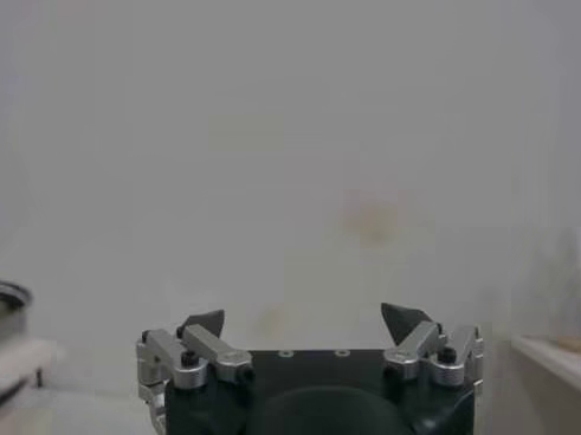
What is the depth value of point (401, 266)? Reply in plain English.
The camera is 644 millimeters from point (401, 266).
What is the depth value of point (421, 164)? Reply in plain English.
The camera is 643 millimeters from point (421, 164).
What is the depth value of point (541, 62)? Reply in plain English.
The camera is 649 millimeters from point (541, 62).
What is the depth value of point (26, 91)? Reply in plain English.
The camera is 664 millimeters from point (26, 91).
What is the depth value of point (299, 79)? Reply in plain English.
The camera is 641 millimeters from point (299, 79).
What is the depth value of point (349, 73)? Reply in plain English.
The camera is 642 millimeters from point (349, 73).
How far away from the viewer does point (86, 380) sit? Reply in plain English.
Somewhere near 628 millimeters.
